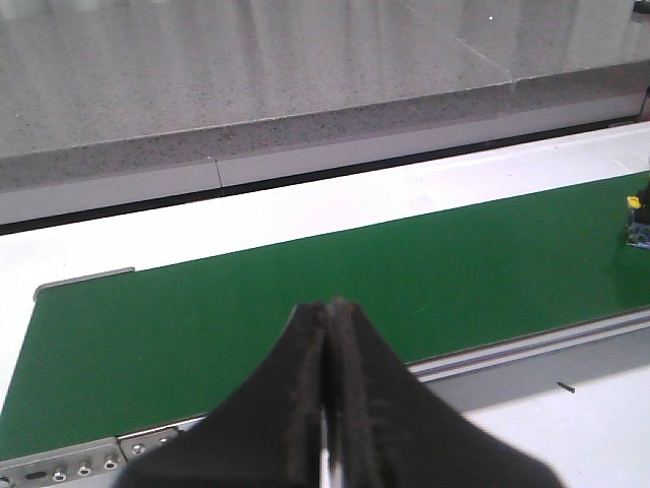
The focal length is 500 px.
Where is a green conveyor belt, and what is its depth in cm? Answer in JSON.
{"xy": [132, 351], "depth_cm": 35.0}
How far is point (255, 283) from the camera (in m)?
0.396
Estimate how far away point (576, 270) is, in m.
0.381
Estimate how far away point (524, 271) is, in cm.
38.5
